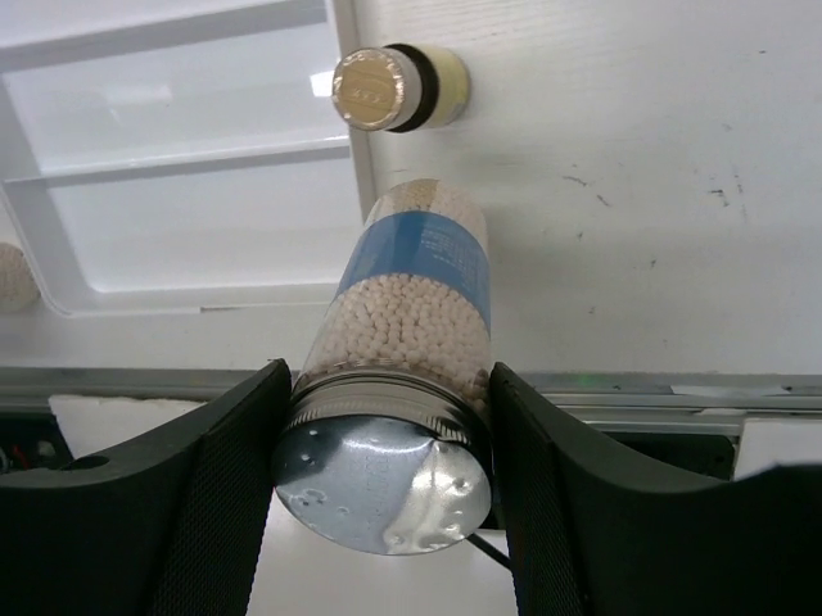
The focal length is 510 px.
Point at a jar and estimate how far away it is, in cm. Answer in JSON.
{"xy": [380, 462], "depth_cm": 11.5}
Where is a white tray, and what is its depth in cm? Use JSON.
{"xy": [184, 172], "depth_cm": 36.2}
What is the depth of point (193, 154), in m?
0.355
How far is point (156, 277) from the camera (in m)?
0.407
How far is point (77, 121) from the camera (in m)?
0.360
